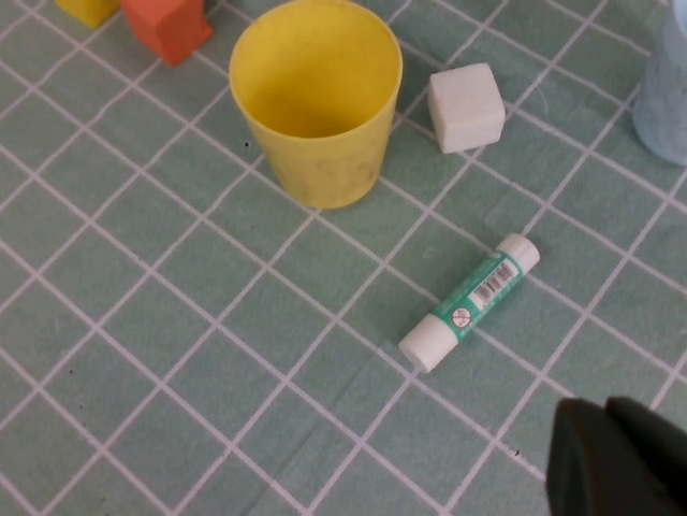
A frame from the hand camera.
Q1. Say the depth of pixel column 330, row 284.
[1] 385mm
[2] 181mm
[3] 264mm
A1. 1

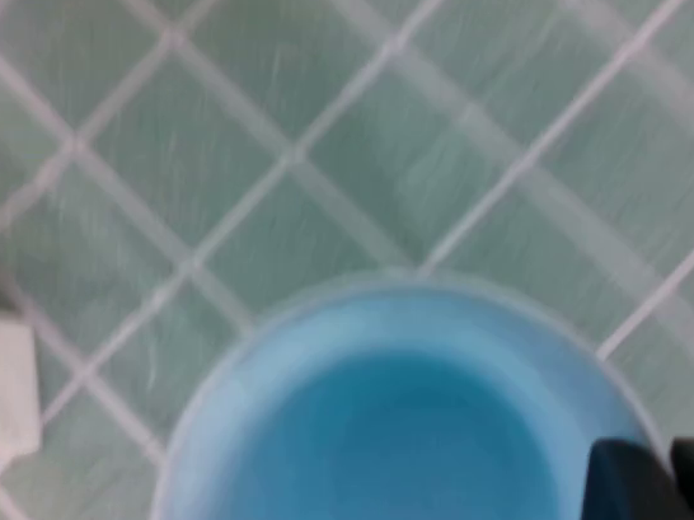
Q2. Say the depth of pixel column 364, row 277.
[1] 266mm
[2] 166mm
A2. 1

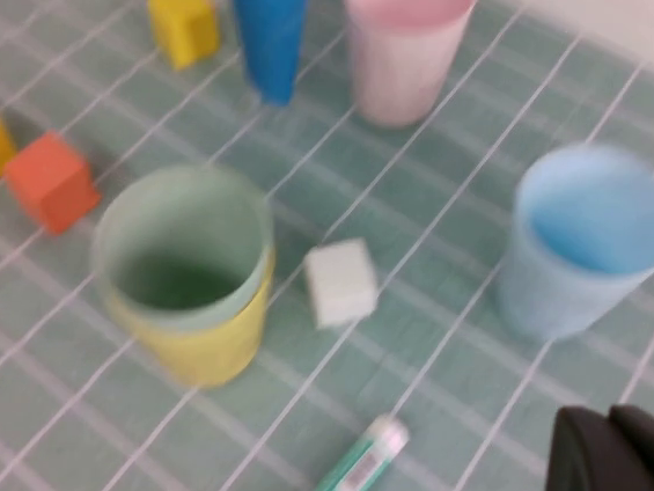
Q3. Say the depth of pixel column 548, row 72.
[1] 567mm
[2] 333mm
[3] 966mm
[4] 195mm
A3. 1

